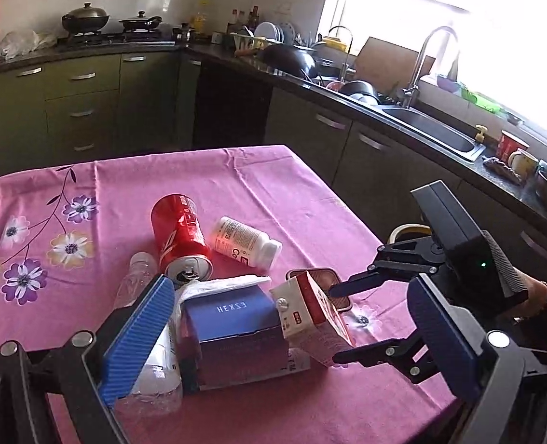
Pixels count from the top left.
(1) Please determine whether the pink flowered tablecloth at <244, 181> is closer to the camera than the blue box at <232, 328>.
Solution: No.
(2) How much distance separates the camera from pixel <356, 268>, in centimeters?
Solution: Roughly 42 cm.
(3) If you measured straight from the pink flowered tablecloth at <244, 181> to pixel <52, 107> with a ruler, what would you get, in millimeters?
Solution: Roughly 1444 mm.
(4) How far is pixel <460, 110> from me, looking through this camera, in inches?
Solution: Roughly 42 in.
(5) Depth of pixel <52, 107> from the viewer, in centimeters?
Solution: Roughly 121 cm.
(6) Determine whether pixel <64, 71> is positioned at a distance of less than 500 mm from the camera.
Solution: No.
